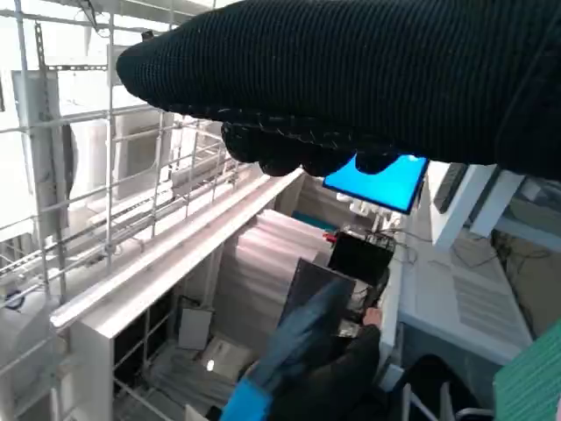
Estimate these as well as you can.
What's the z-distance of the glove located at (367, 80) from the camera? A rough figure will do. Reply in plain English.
In camera coordinates, the glove located at (367, 80) has a depth of 2 in.
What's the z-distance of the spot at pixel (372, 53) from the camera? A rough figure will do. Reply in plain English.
In camera coordinates, the spot at pixel (372, 53) has a depth of 2 in.
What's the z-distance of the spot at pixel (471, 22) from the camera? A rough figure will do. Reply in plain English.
In camera coordinates, the spot at pixel (471, 22) has a depth of 2 in.
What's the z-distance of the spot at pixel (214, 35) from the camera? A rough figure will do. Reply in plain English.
In camera coordinates, the spot at pixel (214, 35) has a depth of 3 in.
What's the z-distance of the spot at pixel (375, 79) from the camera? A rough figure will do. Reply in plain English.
In camera coordinates, the spot at pixel (375, 79) has a depth of 2 in.
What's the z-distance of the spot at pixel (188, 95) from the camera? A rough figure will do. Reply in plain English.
In camera coordinates, the spot at pixel (188, 95) has a depth of 3 in.
